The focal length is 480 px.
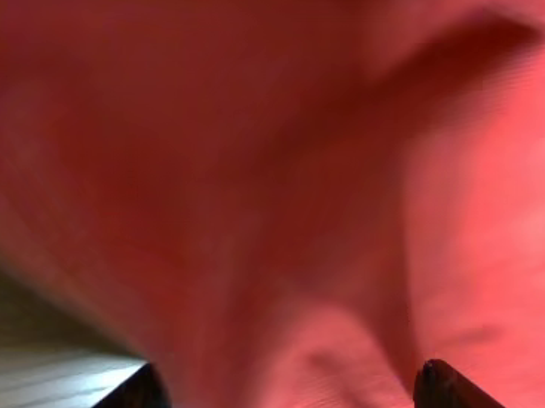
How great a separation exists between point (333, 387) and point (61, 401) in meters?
0.057

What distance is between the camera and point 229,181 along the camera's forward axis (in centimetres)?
8.9

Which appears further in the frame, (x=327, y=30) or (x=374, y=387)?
(x=374, y=387)

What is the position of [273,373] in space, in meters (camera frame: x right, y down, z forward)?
(0.000, 0.035, 0.100)

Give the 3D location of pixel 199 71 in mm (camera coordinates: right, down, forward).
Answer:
(-12, -22, 82)

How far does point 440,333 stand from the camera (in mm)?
107

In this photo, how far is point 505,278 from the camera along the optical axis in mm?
106

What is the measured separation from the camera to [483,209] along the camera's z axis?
0.326 ft

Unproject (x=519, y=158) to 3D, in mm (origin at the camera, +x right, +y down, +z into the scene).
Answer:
(51, -9, 97)

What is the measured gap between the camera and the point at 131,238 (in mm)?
88

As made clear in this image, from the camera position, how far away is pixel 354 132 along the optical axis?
0.090 metres

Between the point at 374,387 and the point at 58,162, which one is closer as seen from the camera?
the point at 58,162

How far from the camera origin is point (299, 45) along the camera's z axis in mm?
84

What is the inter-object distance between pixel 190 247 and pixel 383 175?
39 mm

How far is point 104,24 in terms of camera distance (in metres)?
0.077

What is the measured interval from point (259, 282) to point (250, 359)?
0.017m

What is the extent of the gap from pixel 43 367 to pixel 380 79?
0.085m

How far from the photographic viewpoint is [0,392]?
0.315ft

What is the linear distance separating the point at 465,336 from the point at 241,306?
5.4cm

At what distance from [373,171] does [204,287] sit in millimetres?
39
